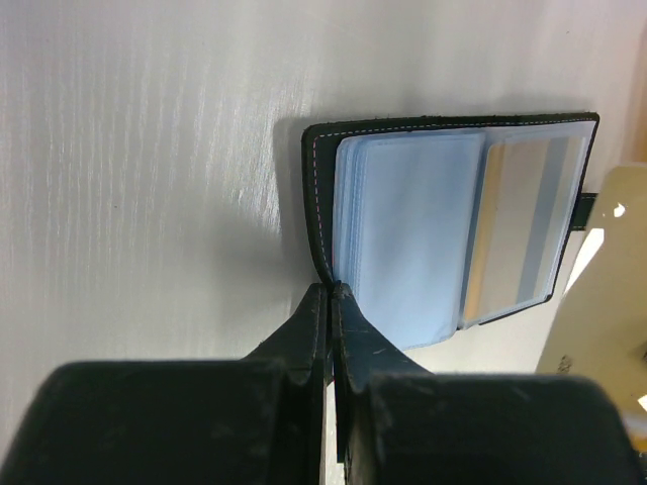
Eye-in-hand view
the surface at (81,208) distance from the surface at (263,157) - 5.4 cm.
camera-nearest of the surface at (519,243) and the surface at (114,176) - The surface at (114,176).
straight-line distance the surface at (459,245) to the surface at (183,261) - 10.8 cm.
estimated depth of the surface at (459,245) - 16.4 cm.
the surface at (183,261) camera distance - 12.7 cm.
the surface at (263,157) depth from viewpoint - 12.7 cm.
